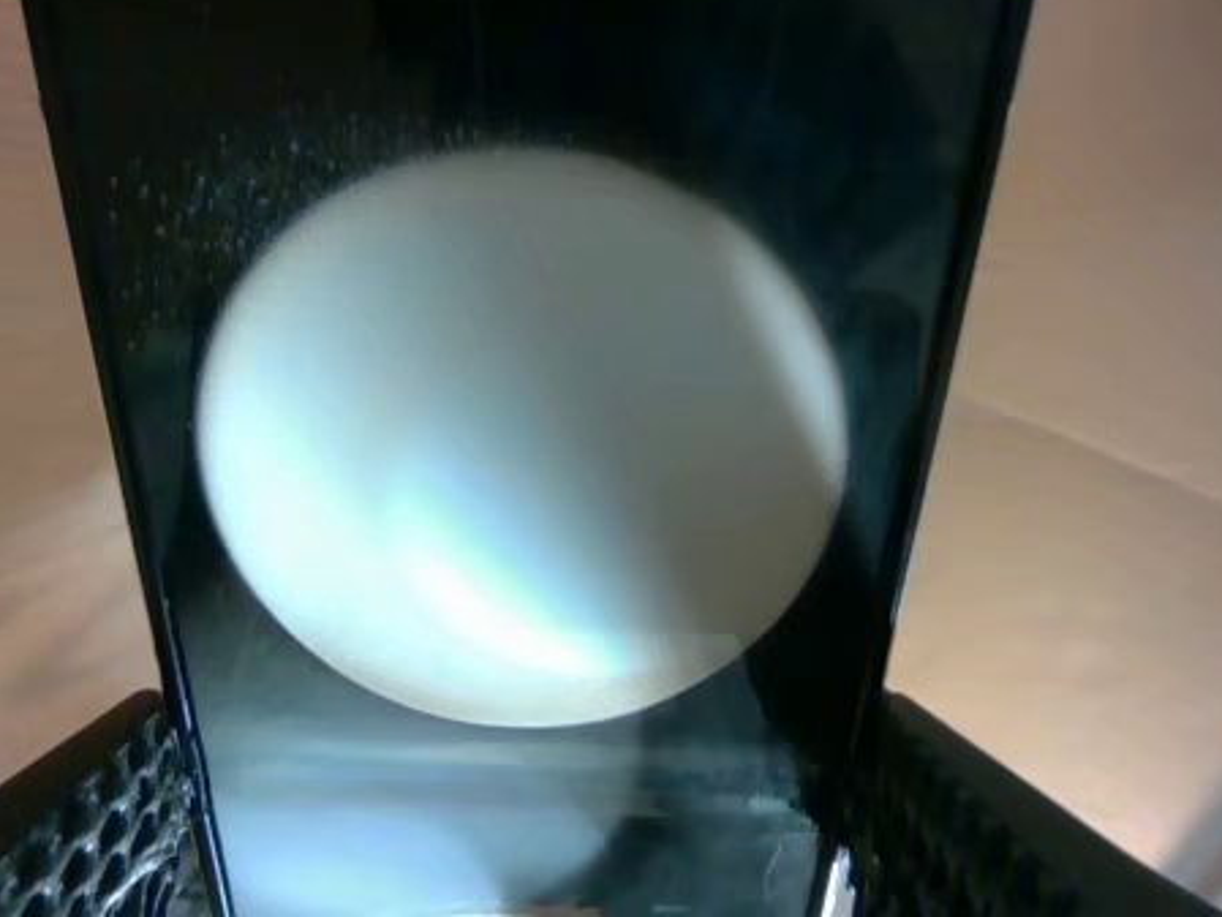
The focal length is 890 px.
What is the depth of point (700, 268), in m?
0.070
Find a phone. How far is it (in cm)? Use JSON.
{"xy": [774, 74], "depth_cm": 6.4}
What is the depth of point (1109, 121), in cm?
76.3
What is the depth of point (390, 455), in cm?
7.6
